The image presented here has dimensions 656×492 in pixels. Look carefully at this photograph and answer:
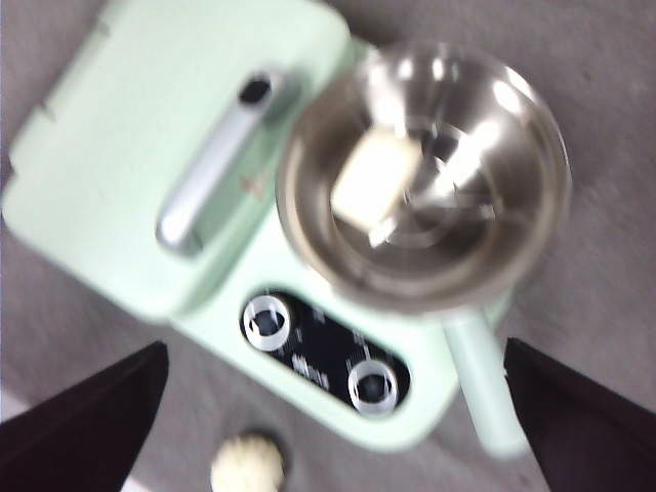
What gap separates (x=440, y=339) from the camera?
323mm

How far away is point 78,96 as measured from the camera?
32.5cm

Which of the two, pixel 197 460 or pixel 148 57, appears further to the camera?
pixel 197 460

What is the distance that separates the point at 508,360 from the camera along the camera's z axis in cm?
12.0

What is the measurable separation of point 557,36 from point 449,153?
198mm

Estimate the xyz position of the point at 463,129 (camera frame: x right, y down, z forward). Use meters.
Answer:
(0.074, -0.067, 0.268)

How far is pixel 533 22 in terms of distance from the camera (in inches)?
15.35

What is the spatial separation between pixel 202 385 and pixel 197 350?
0.03 metres

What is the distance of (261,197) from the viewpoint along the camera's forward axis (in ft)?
1.05

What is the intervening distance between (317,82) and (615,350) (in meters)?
0.30

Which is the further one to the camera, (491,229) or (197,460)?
(197,460)

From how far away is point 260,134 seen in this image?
0.30 meters

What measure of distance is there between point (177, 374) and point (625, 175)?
15.88 inches

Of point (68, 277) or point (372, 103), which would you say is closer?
point (372, 103)

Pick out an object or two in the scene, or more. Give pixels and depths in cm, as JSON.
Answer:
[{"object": "steamer", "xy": [306, 219], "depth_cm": 25.8}, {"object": "smooth bun", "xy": [248, 467], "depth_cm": 35.4}]

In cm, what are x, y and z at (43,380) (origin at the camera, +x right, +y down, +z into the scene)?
(-25.6, 11.9, 40.5)

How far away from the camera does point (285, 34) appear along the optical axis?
30.7cm

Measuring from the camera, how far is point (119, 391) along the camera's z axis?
0.325ft
